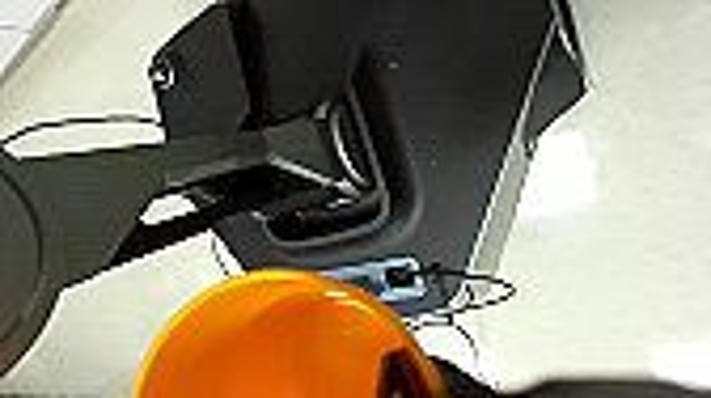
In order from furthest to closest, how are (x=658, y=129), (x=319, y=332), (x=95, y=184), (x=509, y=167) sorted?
(x=658, y=129) → (x=509, y=167) → (x=95, y=184) → (x=319, y=332)

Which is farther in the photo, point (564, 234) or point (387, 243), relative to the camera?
point (564, 234)

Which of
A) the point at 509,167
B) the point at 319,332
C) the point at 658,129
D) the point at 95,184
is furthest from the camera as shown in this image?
the point at 658,129

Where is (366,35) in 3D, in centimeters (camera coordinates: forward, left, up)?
(47.4, -1.4, 20.2)

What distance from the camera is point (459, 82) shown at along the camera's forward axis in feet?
1.40

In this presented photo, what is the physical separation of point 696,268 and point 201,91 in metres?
0.87

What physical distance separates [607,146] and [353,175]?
18.65 inches

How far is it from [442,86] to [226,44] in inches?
14.46

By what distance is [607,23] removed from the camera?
0.60 meters

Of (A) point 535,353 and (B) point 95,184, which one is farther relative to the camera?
(A) point 535,353

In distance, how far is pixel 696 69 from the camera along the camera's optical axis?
22.36 inches

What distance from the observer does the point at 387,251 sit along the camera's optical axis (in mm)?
486

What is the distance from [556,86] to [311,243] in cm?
35.1

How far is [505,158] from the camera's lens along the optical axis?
411 mm

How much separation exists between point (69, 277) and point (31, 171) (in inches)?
2.44

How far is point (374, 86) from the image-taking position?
18.38 inches

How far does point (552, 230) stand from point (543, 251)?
43 mm

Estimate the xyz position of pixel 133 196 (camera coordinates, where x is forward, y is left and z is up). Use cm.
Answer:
(25.5, 14.7, 0.1)

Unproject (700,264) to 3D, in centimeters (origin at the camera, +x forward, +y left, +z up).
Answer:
(61.8, -56.0, -10.7)

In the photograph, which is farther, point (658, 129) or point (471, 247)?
point (658, 129)

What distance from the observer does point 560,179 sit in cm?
67.5

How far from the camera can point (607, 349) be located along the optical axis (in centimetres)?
69.6

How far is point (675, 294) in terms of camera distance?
25.15 inches
